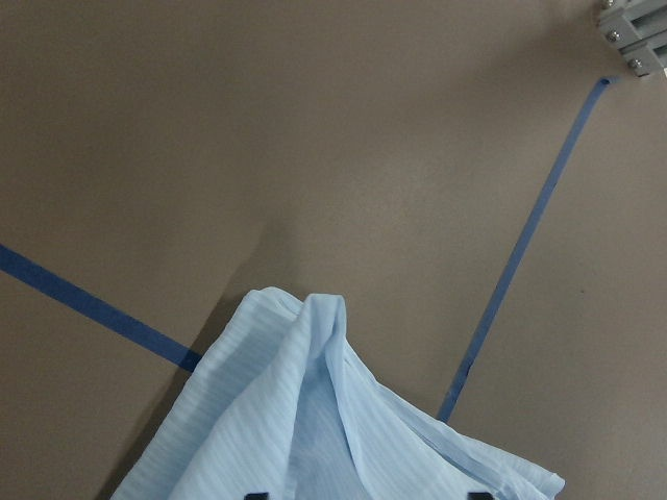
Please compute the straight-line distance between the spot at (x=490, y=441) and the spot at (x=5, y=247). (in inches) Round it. 12 in
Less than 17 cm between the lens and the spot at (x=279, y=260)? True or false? False
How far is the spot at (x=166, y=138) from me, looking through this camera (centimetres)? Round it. 25 cm
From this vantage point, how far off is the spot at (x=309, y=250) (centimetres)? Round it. 28 cm
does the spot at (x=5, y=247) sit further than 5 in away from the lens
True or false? True
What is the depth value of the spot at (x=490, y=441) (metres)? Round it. 0.33 m
